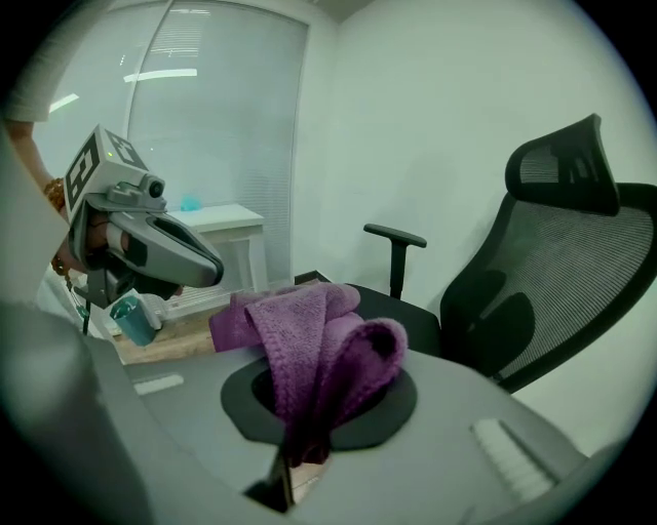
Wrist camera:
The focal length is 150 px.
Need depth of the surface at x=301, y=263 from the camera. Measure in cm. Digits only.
144.7
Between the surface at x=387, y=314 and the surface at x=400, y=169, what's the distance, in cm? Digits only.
72.9
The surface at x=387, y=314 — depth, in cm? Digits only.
54.0
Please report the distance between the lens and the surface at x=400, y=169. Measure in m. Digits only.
0.720
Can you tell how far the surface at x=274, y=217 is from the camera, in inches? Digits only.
46.3
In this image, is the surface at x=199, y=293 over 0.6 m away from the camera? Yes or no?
Yes
